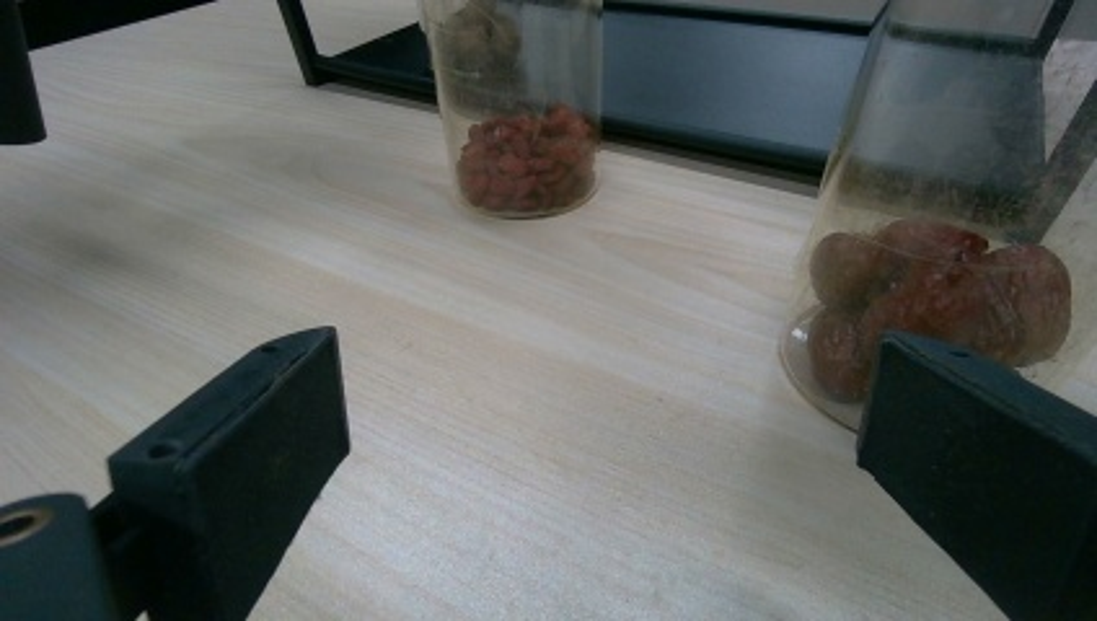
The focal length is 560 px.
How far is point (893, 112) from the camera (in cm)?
10.9
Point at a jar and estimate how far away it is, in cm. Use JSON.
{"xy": [516, 47], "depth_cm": 19.3}
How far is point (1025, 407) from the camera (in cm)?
6.7
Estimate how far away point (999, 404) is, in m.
0.068
